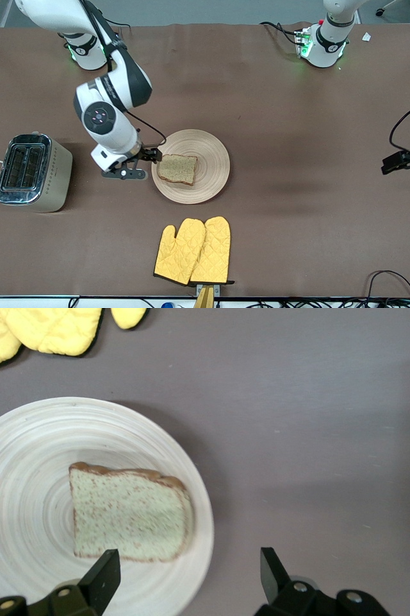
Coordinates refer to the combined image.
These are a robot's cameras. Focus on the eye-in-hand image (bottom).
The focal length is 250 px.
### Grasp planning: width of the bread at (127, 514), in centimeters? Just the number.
14.0

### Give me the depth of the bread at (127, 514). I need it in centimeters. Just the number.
28.1

